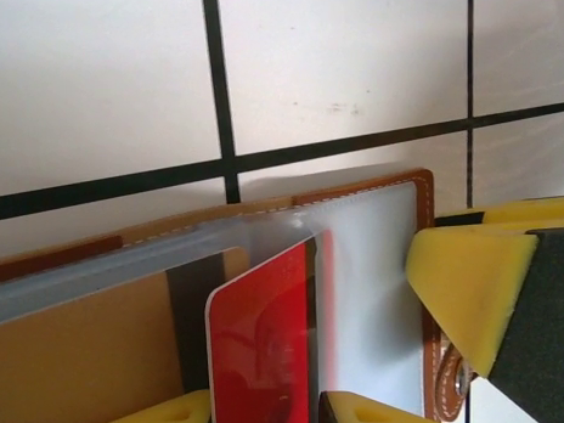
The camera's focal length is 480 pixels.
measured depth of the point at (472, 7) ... 16.2 centimetres
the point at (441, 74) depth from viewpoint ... 15.6 centimetres
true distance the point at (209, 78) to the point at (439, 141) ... 8.7 centimetres
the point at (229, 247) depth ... 9.5 centimetres
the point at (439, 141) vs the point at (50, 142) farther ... The point at (439, 141)
